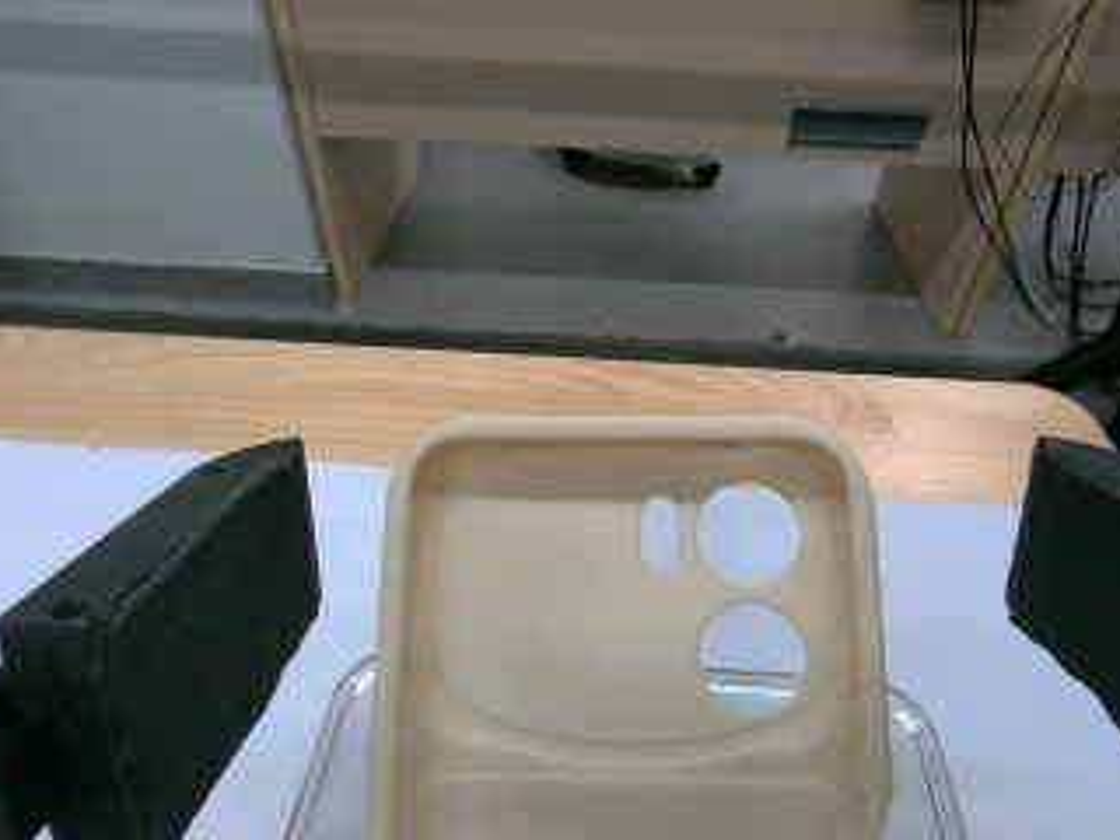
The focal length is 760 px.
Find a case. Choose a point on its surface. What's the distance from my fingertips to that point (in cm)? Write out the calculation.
Where the fingertips would meet: at (656, 477), depth ≈ 11.2 cm
Case: at (635, 645), depth ≈ 13.0 cm
Ahead = object depth − fingertip depth = 13.0 − 11.2 = 1.8 cm
Right of the fingertips ≈ -0.2 cm
Down from the fingertips ≈ 3.0 cm
Total distance = √(ahead² + right² + down²) = √(1.8² + (-0.2)² + 3.0²) = 3.5 cm
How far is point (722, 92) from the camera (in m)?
1.174
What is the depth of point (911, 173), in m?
1.608
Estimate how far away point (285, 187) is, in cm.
130.8
